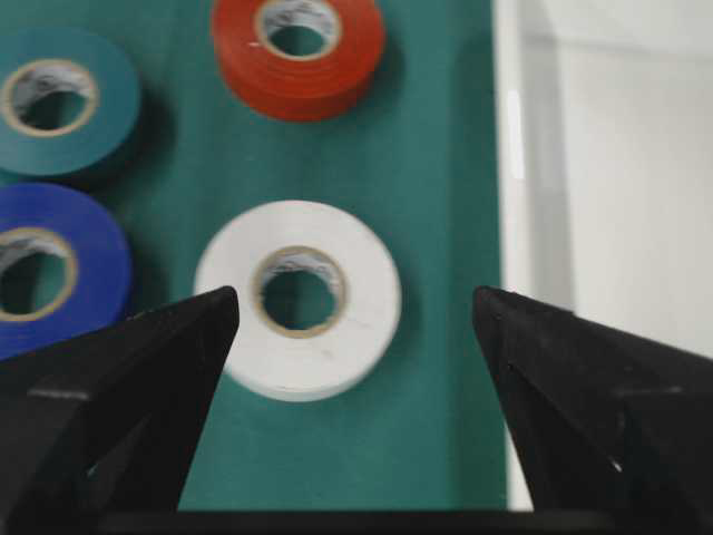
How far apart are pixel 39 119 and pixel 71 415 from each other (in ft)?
0.835

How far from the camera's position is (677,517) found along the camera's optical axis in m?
0.077

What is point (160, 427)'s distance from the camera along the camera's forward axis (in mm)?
126

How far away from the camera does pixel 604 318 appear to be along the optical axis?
0.295 meters

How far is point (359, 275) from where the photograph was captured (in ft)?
0.893

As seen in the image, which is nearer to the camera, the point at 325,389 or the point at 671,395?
the point at 671,395

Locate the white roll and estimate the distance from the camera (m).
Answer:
(298, 300), 0.286 m

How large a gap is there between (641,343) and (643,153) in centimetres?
24.5

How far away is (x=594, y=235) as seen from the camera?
1.012ft

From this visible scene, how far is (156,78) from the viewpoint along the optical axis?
12.46 inches

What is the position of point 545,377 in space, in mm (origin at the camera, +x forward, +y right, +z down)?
(112, 30, 15)

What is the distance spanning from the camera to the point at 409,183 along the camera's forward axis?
12.22 inches

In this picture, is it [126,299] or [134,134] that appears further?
[134,134]

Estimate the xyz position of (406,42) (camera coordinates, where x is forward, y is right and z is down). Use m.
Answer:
(0.337, 0.025, -0.109)

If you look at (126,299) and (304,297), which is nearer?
(126,299)

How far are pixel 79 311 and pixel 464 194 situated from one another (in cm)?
16.2

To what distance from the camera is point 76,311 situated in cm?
25.8

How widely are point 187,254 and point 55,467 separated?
0.214 meters
